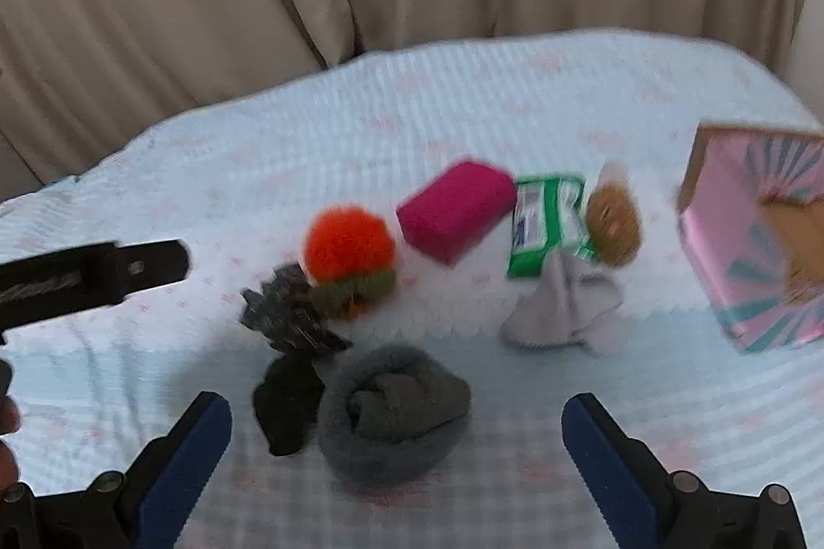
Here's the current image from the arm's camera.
Is a small rightward camera yaw a good way to centre the brown plush?
Answer: yes
Tap the green packet @ x=546, y=225 on its side nearest the orange pom-pom. Does it scoot left or right as the camera sees it?
Answer: right
In a mirrored copy of the camera image, which side of the brown plush would the black patterned bow appear on: right or left?
Answer: right
Pushing a blind up over this picture from the bottom, which disappears first: the black patterned bow or the brown plush?
Answer: the black patterned bow
To make the black patterned bow bump the green packet @ x=546, y=225 by a sideways shove, should the shove go rightward or leftward, as the camera sees it?
Answer: rightward
